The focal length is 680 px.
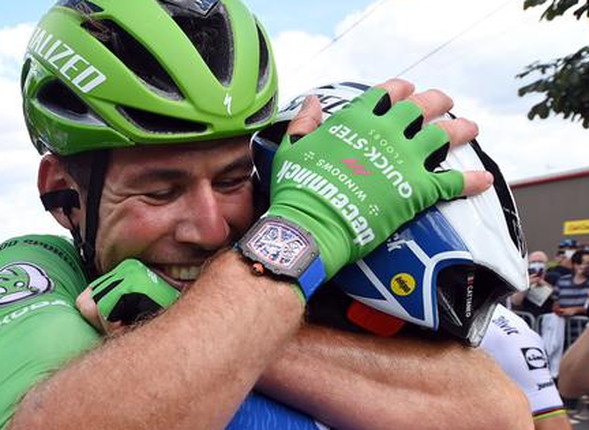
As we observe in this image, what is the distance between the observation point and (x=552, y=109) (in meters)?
7.75

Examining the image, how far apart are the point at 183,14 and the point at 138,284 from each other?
596mm

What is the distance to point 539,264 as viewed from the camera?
12.6 meters

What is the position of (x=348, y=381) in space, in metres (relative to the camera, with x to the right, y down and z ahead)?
(0.08, 0.26, 1.06)

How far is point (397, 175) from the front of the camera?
1079 millimetres

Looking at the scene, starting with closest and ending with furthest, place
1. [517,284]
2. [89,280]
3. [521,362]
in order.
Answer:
[517,284] < [89,280] < [521,362]

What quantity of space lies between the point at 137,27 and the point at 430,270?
0.71 m

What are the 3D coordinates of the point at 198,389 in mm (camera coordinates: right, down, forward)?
(-123, 224, 850)

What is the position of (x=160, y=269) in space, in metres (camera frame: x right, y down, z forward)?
(-0.25, 0.10, 1.25)

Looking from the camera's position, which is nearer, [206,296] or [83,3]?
[206,296]

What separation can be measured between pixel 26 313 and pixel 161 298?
21 cm

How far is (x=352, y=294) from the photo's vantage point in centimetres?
113

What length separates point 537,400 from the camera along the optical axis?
2.90 meters

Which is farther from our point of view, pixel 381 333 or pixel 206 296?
pixel 381 333

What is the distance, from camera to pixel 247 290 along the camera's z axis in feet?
3.14

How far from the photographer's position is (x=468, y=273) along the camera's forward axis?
3.69ft

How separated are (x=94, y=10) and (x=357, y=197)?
69cm

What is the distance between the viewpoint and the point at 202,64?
4.29 ft

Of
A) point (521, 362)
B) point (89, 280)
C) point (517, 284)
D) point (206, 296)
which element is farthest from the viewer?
point (521, 362)

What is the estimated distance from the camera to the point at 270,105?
1415mm

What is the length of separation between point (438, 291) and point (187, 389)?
0.48m

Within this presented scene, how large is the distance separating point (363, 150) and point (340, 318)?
30cm

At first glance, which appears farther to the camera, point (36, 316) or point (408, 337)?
point (408, 337)
